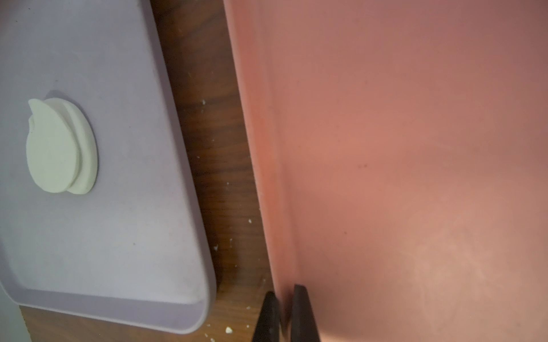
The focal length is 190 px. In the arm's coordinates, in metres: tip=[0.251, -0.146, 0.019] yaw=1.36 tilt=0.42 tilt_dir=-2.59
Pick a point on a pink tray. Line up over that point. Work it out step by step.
Pink tray: pixel (415, 148)
Spot straight below the gripper: (278, 274)
Error right in the picture ≈ 0.055 m
Error up in the picture ≈ 0.063 m
Picture right, in the arm's axes = (cos(yaw), sin(yaw)) = (cos(1.36), sin(1.36)) = (0.209, 0.978)
Picture up, in the arm's axes = (-sin(yaw), cos(yaw)) = (-0.978, 0.209)
Move = error right × picture right + error up × picture up = 0.055 × (0.209, 0.978) + 0.063 × (-0.978, 0.209) = (-0.050, 0.067) m
Target = tip + move = (0.251, -0.146) + (-0.050, 0.067) = (0.201, -0.079) m
Length of the move = √((-0.050)² + 0.067²) = 0.084 m
Lined up to begin with (within 0.02 m)? 0.084 ≥ 0.02, so no
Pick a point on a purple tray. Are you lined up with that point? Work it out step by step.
Purple tray: pixel (119, 237)
Spot straight below the gripper: (278, 274)
Error right in the picture ≈ -0.121 m
Error up in the picture ≈ 0.002 m
Picture right, in the arm's axes = (cos(yaw), sin(yaw)) = (cos(1.36), sin(1.36)) = (0.209, 0.978)
Picture up, in the arm's axes = (-sin(yaw), cos(yaw)) = (-0.978, 0.209)
Move = error right × picture right + error up × picture up = -0.121 × (0.209, 0.978) + 0.002 × (-0.978, 0.209) = (-0.027, -0.118) m
Target = tip + move = (0.251, -0.146) + (-0.027, -0.118) = (0.224, -0.264) m
Length of the move = √((-0.027)² + (-0.118)²) = 0.121 m
Lined up (within 0.02 m)? 0.121 ≥ 0.02, so no
